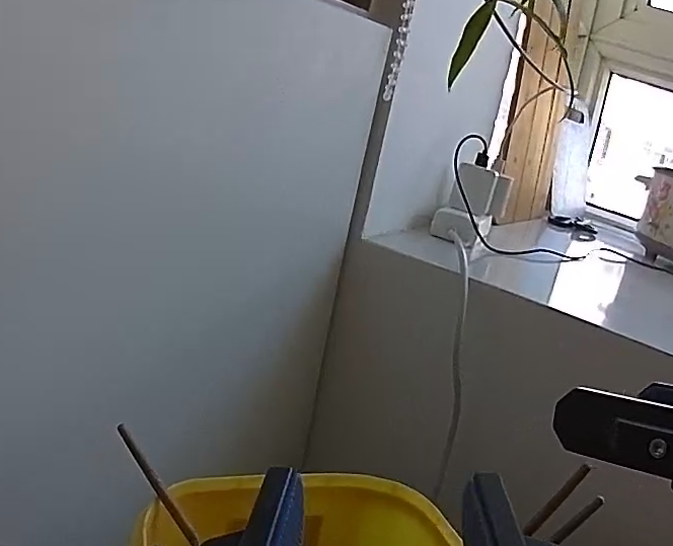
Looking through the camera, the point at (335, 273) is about 59.9 cm away.
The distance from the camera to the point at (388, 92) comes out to 55.3 cm.
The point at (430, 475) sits 58.0 cm from the camera.
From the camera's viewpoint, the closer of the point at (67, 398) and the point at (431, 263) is the point at (67, 398).
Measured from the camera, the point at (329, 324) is 62.5 cm away.
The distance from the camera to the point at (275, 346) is 55.1 cm.
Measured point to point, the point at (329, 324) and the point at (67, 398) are 31.1 cm apart.
